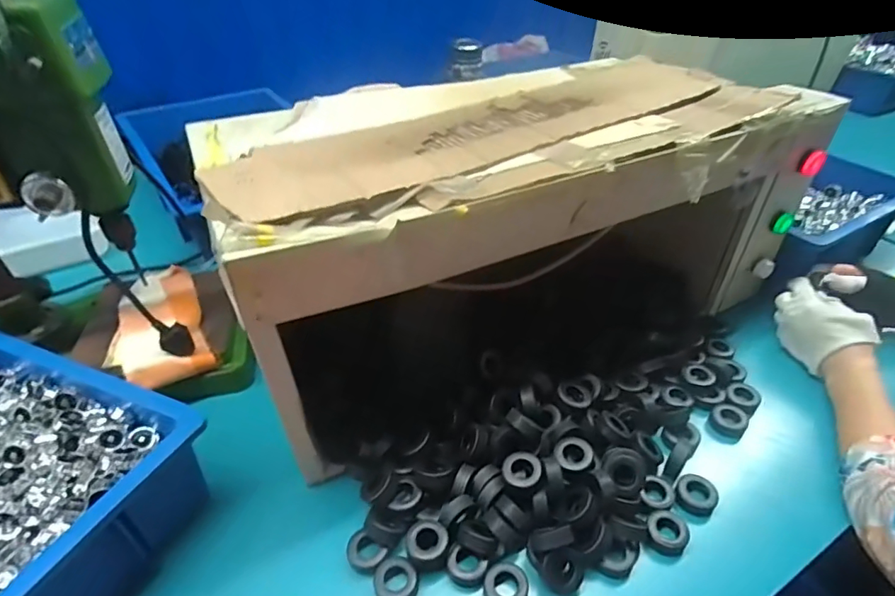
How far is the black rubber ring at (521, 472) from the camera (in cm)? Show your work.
Edges: (501, 470), (542, 470)
True size ≈ 3.8 cm
Size in pixels = 542 - 501 = 41 px
Focal length ≈ 490 px
Distance = focal length · true size / size in pixels = 490 · 3.8 / 41 = 45.4 cm
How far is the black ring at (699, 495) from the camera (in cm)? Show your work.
Edges: (675, 495), (719, 495)
True size ≈ 4.2 cm
Size in pixels = 719 - 675 = 44 px
Distance = focal length · true size / size in pixels = 490 · 4.2 / 44 = 46.8 cm
